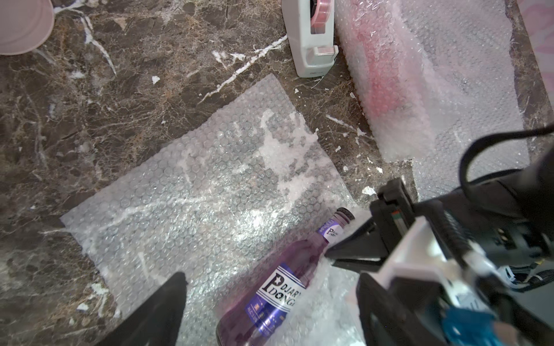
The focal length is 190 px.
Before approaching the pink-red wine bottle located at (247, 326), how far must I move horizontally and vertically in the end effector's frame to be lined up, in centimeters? left: 2.6, down: 14.8
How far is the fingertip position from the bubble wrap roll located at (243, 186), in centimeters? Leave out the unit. 17.6
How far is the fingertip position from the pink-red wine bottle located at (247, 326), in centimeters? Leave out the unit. 16.0
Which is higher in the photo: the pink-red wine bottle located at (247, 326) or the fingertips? the fingertips
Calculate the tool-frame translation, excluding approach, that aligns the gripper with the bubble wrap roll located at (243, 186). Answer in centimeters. left: 3.7, down: 4.7
